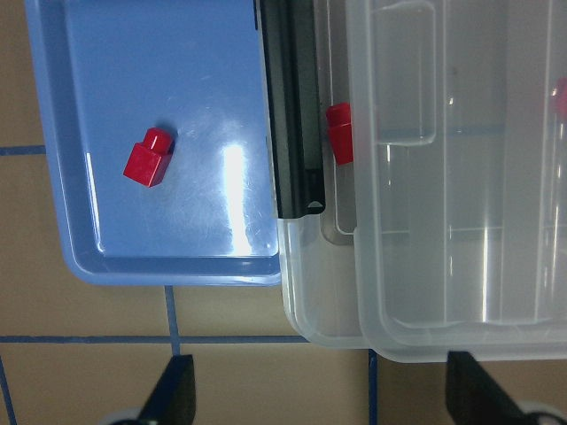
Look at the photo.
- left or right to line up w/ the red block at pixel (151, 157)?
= left
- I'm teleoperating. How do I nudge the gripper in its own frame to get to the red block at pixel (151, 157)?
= Left: 15.2 centimeters; up: 8.6 centimeters; forward: 27.0 centimeters
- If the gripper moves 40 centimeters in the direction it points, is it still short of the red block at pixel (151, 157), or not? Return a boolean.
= False
